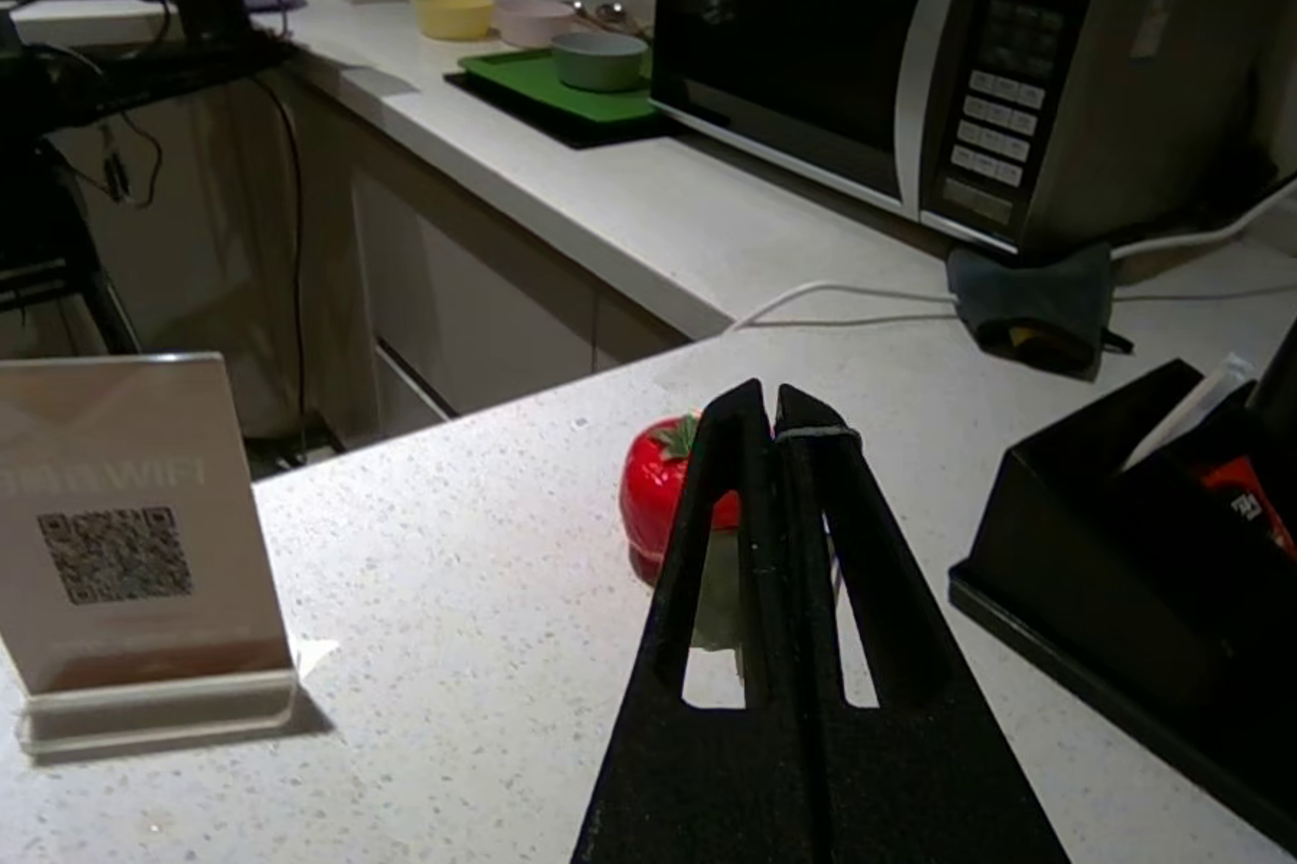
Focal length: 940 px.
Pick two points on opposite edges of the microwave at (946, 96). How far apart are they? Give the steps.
Physical span: about 57.8 cm
Opposite edges: (652, 96), (1248, 96)
Span in pixels = 1248 - 652 = 596 px
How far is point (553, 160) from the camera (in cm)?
94.8
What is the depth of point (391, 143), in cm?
113.7
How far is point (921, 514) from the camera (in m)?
0.531
